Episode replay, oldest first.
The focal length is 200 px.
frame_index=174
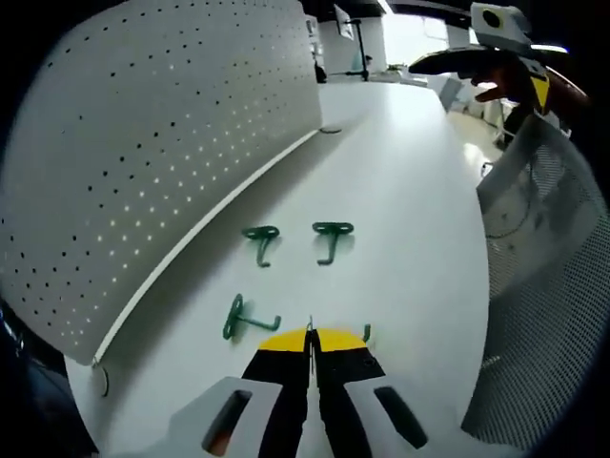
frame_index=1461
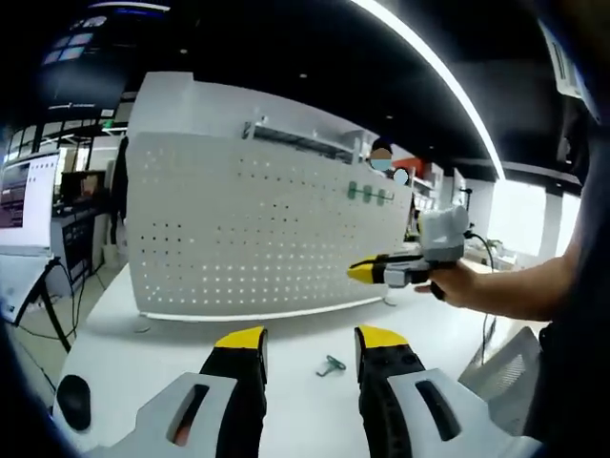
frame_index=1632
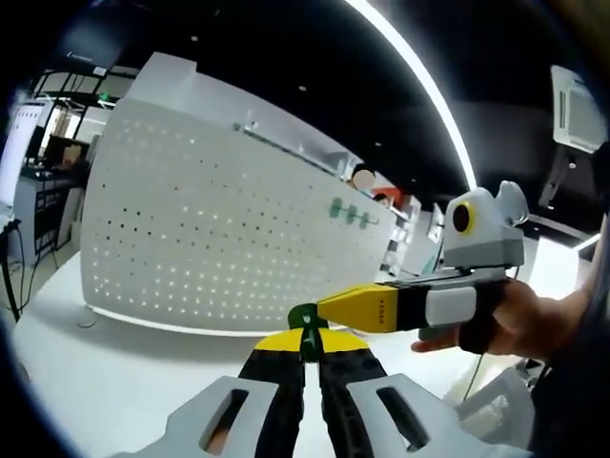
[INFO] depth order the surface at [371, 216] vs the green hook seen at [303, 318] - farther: The surface at [371, 216]
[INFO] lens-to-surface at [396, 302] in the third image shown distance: 9.8 cm
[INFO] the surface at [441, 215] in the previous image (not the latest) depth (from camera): 22.3 cm
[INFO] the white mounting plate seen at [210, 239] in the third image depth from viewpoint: 30.3 cm
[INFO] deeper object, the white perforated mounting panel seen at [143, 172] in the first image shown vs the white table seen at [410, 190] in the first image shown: The white table
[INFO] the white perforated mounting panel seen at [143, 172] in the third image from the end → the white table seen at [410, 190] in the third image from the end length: 35.2 cm
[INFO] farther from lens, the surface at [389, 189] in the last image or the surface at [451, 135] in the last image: The surface at [389, 189] in the last image
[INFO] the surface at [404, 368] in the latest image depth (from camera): 38.6 cm
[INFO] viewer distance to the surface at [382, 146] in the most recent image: 310.1 cm
